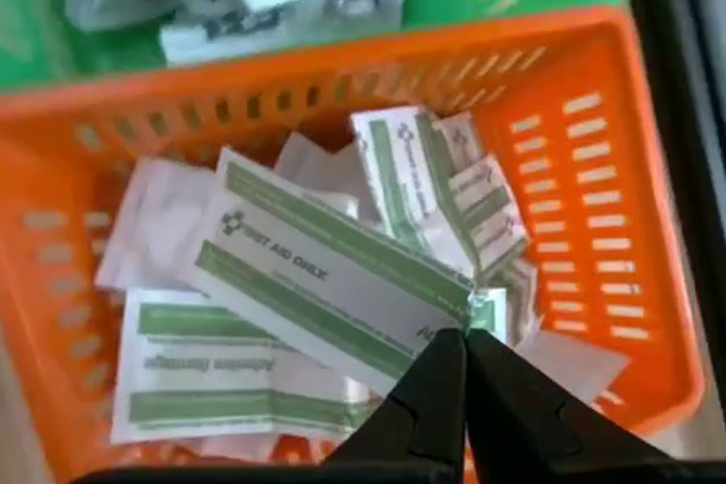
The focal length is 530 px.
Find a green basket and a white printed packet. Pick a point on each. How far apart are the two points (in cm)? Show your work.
Green basket: pixel (4, 41), depth ≈ 11.3 cm
White printed packet: pixel (350, 296), depth ≈ 12.2 cm
Offset in the image plane ≈ 9.2 cm
Depth offset = 12.2 - 11.3 = 0.9 cm
Straight-line distance = √(offset in the image plane² + depth offset²) = √(9.2² + 0.9²) = 9.2 cm
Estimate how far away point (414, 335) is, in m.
0.12
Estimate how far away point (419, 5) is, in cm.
17.4
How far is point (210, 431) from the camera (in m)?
0.13
